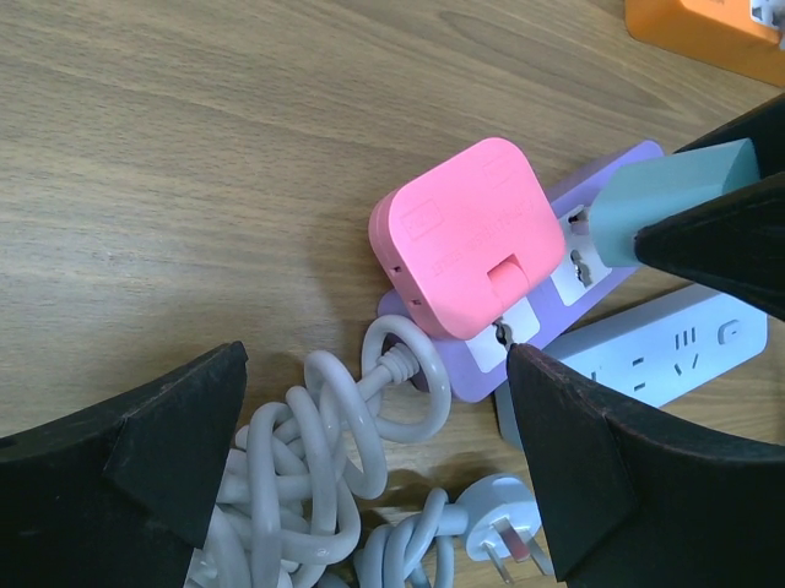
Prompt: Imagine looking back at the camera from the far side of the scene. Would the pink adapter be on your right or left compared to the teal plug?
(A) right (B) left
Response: A

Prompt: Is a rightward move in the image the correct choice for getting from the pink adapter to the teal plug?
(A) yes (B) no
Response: A

